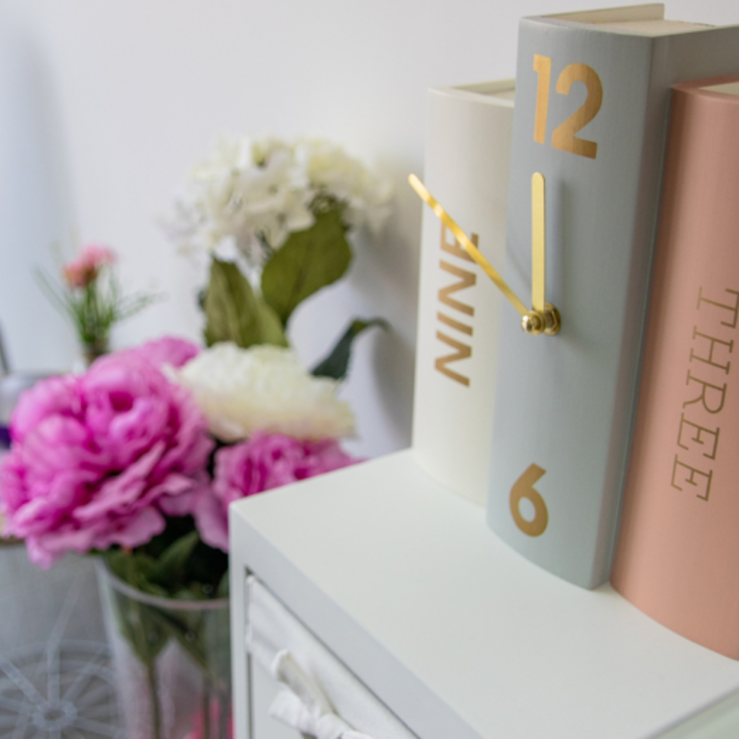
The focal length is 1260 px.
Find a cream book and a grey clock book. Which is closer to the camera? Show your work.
Cream book: pixel (460, 285), depth ≈ 61.0 cm
Grey clock book: pixel (592, 261), depth ≈ 51.2 cm
Depths: 51.2 < 61.0
Closer to the camera: grey clock book
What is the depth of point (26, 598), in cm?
154.4
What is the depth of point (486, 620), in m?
0.543
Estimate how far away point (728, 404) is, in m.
0.487
